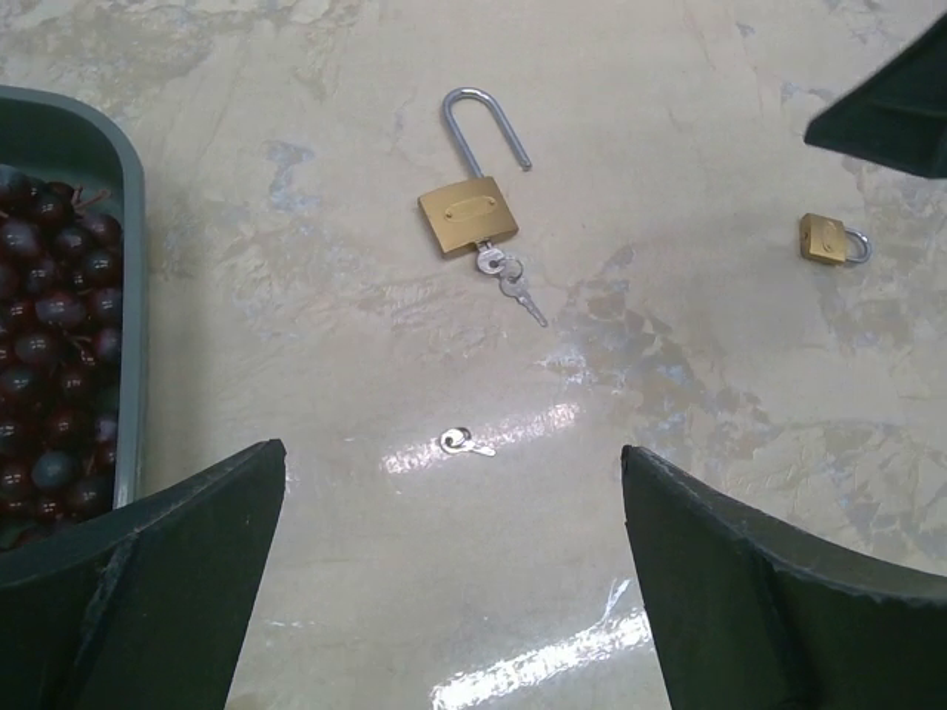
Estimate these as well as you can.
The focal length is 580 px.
Which sideways error, right or left from the camera's view, does the brass padlock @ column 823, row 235 have when the gripper is the reference?
Answer:
Right
Cutting the print down the middle and keeping only the left piece, would you still have most of the brass padlock?
Answer:
No
